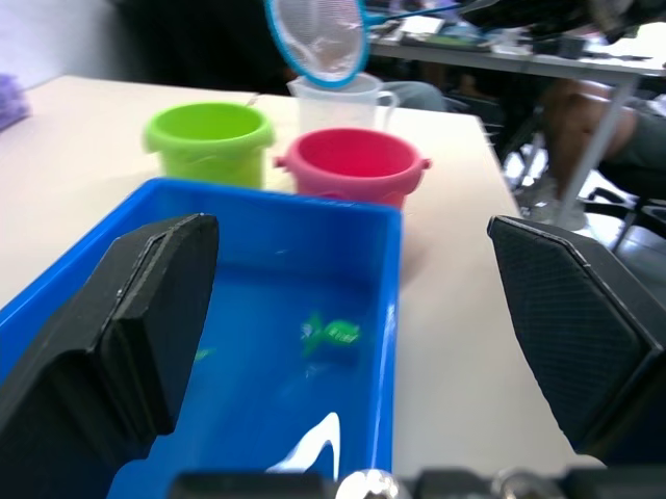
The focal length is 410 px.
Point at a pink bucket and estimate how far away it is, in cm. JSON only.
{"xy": [340, 163], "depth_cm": 39.3}
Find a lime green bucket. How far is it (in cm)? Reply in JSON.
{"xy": [219, 153], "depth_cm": 34.2}
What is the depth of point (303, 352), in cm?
26.5
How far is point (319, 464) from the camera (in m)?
0.212
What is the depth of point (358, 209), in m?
0.294
